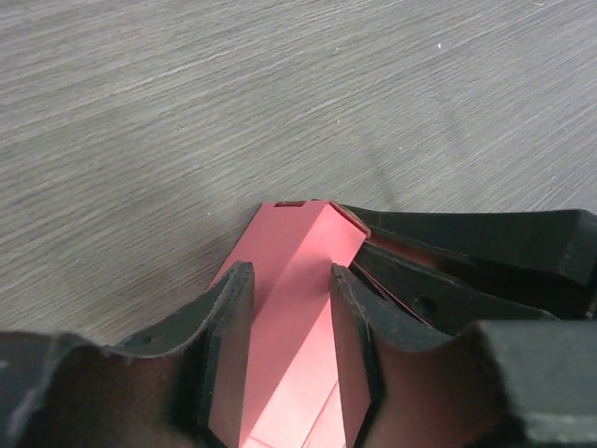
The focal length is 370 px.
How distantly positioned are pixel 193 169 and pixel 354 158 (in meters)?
0.107

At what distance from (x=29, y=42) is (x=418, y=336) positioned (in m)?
0.220

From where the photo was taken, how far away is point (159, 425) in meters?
0.056

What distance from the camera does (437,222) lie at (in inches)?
5.79

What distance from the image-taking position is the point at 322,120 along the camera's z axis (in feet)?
0.794

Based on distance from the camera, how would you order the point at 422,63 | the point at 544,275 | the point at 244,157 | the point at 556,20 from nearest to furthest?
1. the point at 544,275
2. the point at 244,157
3. the point at 422,63
4. the point at 556,20

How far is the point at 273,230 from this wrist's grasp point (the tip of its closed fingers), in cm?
3.7

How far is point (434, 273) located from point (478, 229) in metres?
0.023

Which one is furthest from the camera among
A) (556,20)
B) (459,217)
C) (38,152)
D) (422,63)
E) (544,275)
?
(556,20)

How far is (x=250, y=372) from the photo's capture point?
0.137m

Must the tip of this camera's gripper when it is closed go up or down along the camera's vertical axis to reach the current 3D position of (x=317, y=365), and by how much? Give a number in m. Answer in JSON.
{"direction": "down", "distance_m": 0.037}

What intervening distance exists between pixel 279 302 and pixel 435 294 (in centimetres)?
5.9

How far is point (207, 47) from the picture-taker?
213 mm

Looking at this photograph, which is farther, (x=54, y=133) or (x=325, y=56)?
(x=325, y=56)

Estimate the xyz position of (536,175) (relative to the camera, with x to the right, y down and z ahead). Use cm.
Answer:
(21.3, -4.6, 32.6)

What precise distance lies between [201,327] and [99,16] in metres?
0.191

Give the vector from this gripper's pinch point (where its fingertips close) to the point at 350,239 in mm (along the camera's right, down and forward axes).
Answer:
(25, -13, 5)

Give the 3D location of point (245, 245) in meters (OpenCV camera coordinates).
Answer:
(-0.029, 0.011, 0.202)

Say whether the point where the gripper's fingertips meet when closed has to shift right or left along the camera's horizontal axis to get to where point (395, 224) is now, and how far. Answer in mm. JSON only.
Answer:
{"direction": "right", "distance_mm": 44}

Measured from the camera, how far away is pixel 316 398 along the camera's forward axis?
0.478 ft

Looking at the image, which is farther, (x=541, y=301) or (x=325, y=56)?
(x=325, y=56)

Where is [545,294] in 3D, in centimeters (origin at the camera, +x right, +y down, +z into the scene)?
(8.0, 2.2, 11.8)

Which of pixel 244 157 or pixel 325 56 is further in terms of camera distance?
pixel 325 56

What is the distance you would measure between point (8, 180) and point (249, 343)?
145 millimetres

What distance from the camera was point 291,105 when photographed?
0.233 m

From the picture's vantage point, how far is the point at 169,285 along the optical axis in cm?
20.4

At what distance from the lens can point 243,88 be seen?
0.221 metres
